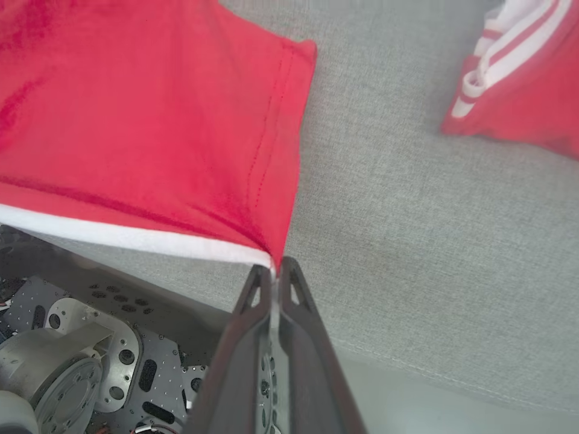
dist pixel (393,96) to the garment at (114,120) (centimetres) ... 17.9
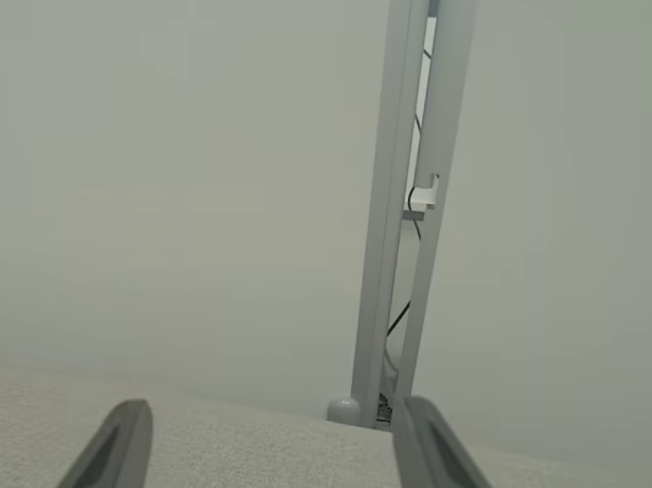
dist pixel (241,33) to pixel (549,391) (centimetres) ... 48.3
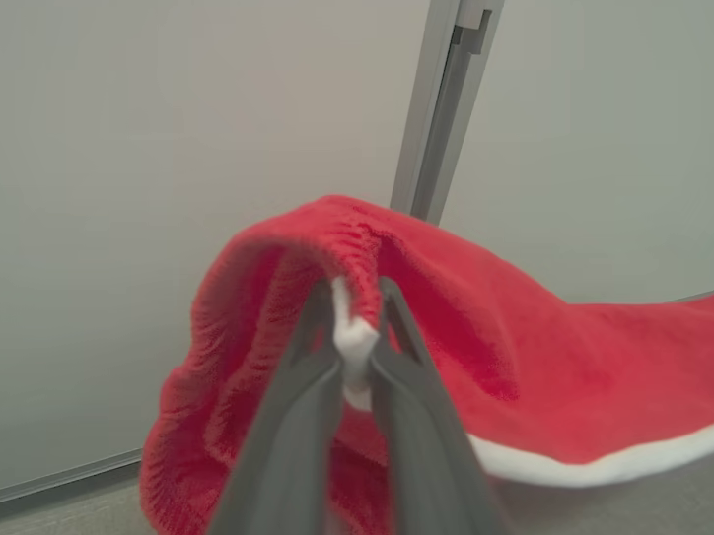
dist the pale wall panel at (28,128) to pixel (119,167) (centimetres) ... 5.5
